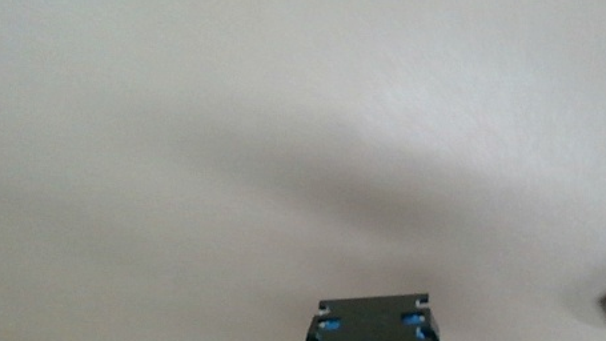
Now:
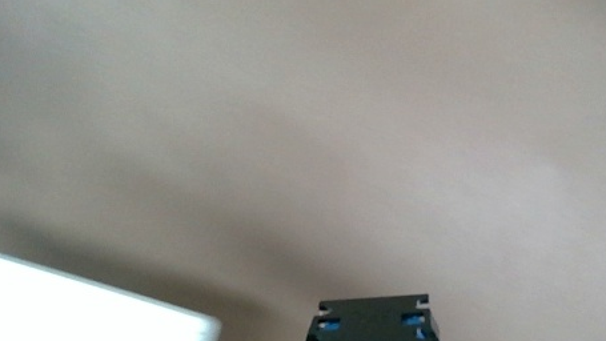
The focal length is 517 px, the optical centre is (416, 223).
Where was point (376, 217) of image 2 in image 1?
[23, 127]
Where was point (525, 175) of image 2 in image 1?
[225, 19]
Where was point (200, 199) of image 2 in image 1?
out of view
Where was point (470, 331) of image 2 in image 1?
[199, 268]
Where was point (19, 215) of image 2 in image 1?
out of view
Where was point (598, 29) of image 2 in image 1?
out of view
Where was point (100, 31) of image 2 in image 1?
out of view
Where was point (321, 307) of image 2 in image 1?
on the gripper
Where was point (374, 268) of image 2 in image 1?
[43, 202]
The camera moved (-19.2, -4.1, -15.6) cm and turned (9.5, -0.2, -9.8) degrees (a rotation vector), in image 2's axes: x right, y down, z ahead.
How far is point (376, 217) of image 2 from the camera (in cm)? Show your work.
Match in image 1: (23, 127)
Lens distortion: small
Without the rotation = (23, 127) rotated by (-9.5, 0.2, 9.8) degrees = (51, 150)
Parallax in x = 51 - 376 = -325 px
Pixels from centre = 51 - 416 = -365 px
Depth = (focal length · move right - pixels from centre · move ahead) / parallax = (517 · (-19.2) - (-365) · (-15.6)) / (-325) = (-9926.4 - 5694) / (-325) = -15620.4 / (-325) = 48.1 cm
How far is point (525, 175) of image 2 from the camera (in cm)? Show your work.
Match in image 1: (225, 19)
Lens distortion: small
Without the rotation = (225, 19) rotated by (-9.5, 0.2, 9.8) degrees = (266, 85)
Parallax in x = 266 - 525 = -259 px
Pixels from centre = 266 - 416 = -150 px
Depth = (focal length · move right - pixels from centre · move ahead) / parallax = (517 · (-19.2) - (-150) · (-15.6)) / (-259) = (-9926.4 - 2340) / (-259) = -12266.4 / (-259) = 47.4 cm
